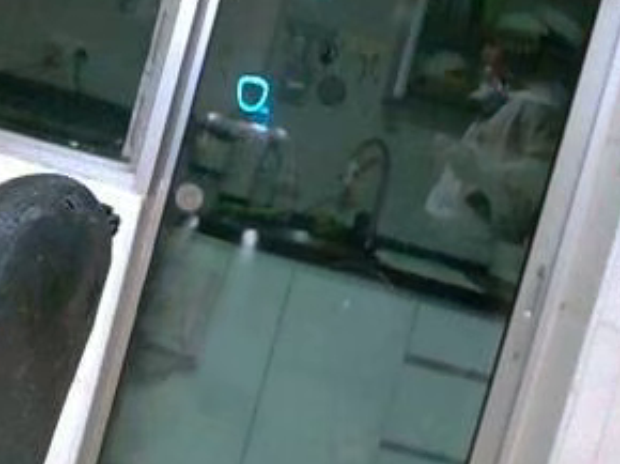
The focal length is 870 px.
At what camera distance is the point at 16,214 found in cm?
8.6

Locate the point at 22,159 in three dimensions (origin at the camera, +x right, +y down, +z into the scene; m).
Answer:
(-0.392, -0.100, 1.178)

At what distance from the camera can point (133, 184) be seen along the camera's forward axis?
118.1 centimetres

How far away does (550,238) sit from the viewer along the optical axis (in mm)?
1274

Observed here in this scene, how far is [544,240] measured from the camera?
1.28 metres

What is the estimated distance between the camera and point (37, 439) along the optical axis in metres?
0.09

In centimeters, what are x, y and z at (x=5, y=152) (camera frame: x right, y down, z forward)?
(-41.5, -10.9, 117.7)

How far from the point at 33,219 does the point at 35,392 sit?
17 millimetres

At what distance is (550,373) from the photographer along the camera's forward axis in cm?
124.0

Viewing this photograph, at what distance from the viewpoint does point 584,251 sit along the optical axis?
4.019 ft

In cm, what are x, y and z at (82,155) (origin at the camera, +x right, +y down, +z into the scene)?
(-31.2, -10.7, 118.7)

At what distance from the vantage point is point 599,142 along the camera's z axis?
4.067 feet

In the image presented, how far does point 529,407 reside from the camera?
126.8 centimetres
